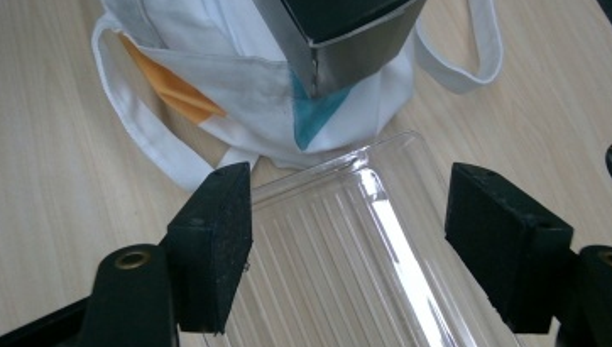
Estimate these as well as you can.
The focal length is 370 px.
Q: Please tell me the depth of the spot at pixel (350, 60) as seen from the camera.
(A) 2.8 inches (B) 5.4 inches
A: B
Q: Depth ordering question: the spot at pixel (54, 247) in front of the spot at pixel (519, 24) relative to the camera?
(A) Yes (B) No
A: A
Q: Say the depth of the spot at pixel (147, 168).
(A) 21.0 inches (B) 2.7 inches (C) 10.6 inches (D) 5.4 inches
A: C
